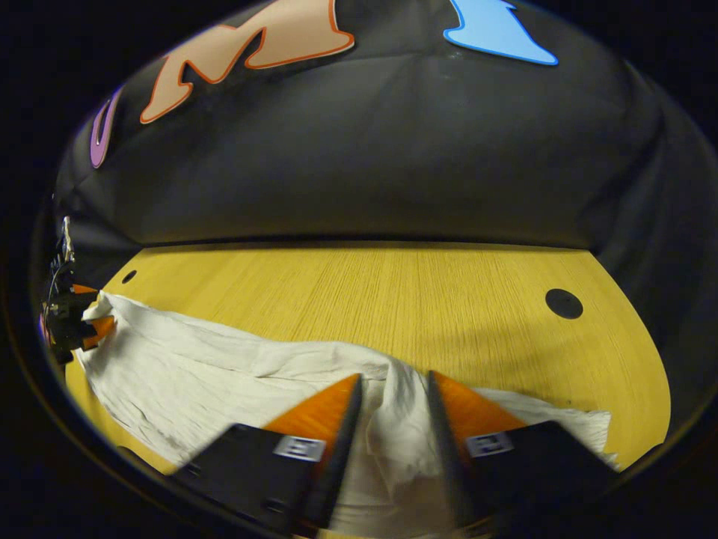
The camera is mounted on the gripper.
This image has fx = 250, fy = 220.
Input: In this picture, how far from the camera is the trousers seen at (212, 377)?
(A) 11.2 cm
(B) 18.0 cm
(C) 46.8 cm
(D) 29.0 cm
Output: B
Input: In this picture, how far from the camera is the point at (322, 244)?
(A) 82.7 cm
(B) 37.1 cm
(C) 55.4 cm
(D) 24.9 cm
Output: B
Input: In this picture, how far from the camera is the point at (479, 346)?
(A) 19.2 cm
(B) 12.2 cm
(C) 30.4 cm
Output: A
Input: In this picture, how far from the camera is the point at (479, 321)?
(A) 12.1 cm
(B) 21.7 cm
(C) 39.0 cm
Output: B
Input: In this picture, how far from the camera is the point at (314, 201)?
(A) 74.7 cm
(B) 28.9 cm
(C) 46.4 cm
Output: B
